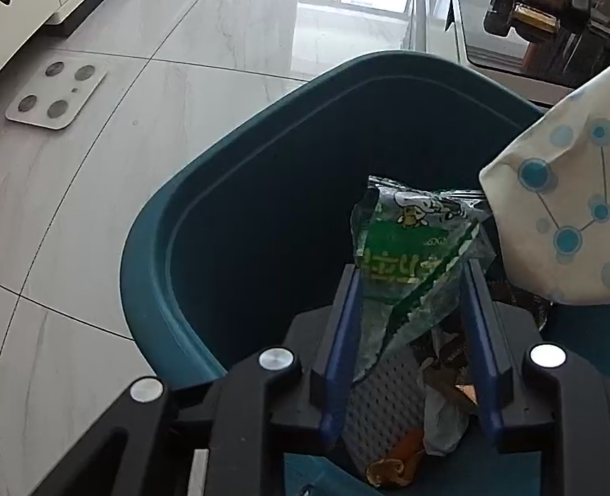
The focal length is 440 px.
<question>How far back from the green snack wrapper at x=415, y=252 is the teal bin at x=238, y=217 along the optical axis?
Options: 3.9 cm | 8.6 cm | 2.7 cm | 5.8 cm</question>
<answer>5.8 cm</answer>
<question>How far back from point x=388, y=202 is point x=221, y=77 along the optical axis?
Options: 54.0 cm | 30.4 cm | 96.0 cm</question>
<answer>96.0 cm</answer>
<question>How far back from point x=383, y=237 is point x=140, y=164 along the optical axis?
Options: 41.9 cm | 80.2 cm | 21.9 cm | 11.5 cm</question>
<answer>80.2 cm</answer>
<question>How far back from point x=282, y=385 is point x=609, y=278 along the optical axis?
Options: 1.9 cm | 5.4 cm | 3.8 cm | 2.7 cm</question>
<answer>3.8 cm</answer>
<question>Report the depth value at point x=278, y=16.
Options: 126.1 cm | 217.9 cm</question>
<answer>126.1 cm</answer>
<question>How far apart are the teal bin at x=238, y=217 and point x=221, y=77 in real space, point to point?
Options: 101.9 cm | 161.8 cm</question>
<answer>101.9 cm</answer>
